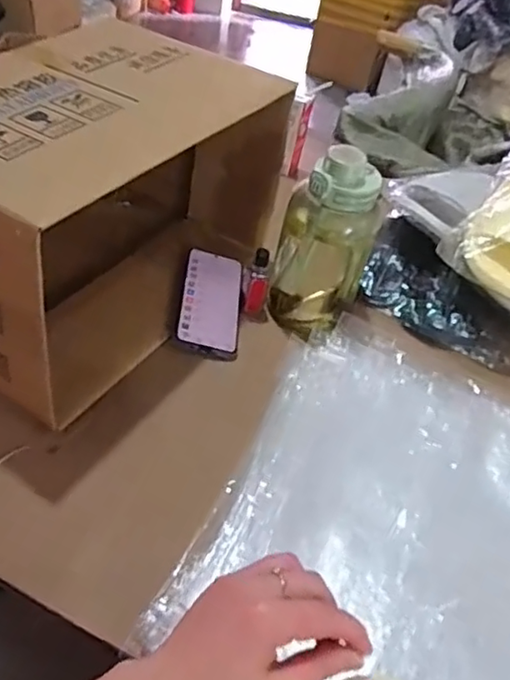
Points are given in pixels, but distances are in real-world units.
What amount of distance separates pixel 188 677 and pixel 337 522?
22.8 centimetres

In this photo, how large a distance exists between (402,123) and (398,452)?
0.80 meters

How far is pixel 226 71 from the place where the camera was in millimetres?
708

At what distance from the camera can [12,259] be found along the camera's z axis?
1.570 ft

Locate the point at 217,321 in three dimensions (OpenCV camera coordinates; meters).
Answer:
(-0.048, -0.024, 0.745)

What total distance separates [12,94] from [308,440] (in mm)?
463

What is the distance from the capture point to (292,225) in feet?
2.34

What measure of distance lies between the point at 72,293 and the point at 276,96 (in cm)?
33.1

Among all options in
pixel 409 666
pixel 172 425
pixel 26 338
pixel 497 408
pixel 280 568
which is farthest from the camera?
pixel 497 408

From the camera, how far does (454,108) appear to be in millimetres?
1544

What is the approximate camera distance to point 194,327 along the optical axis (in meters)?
0.72

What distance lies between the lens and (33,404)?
58.3 centimetres

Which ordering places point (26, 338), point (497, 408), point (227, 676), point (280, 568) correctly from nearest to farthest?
point (227, 676) → point (280, 568) → point (26, 338) → point (497, 408)

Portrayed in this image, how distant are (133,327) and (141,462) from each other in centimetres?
22.5

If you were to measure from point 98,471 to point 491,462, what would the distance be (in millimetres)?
383

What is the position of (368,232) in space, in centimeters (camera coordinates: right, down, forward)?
(12.5, -12.1, 69.7)

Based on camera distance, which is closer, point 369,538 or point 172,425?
point 369,538

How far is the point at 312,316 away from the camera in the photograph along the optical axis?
30.78 inches

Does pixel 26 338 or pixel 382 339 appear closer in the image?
pixel 26 338

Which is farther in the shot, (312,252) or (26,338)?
(312,252)

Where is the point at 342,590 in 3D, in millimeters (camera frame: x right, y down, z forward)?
(71, 207, 516)

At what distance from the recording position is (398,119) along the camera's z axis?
119.4cm

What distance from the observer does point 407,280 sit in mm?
832
